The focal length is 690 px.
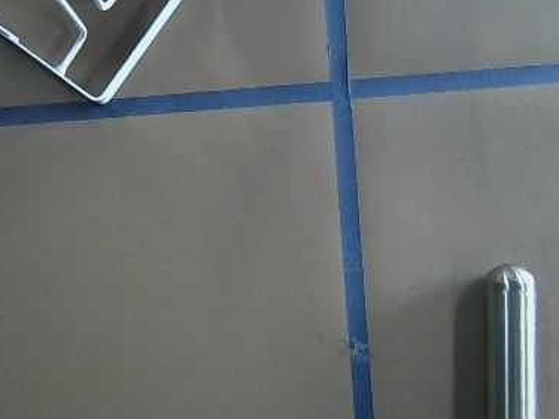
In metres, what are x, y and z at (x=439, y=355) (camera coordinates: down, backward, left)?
(0.075, -0.362, -0.081)

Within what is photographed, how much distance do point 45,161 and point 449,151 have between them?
0.207 metres

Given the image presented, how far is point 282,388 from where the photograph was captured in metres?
0.357

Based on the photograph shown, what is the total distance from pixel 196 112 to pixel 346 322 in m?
0.132

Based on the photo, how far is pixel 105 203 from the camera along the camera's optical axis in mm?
350

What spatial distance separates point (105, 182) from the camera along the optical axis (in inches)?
13.79

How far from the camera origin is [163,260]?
1.156 feet

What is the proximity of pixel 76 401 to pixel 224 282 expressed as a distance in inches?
3.86

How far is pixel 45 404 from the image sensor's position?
34.8 centimetres

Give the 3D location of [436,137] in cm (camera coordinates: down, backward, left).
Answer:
(-3.6, -36.2, -7.9)

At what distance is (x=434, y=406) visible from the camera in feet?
1.187

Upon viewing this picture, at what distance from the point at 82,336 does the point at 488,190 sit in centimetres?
22.0

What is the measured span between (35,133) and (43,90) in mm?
23

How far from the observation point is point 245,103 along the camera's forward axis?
0.355 meters

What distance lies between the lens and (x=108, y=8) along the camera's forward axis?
1.134 feet

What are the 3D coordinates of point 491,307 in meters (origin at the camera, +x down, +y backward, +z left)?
(0.049, -0.355, -0.105)

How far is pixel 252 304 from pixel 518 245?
5.45 inches

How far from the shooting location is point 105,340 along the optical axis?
35.0 cm
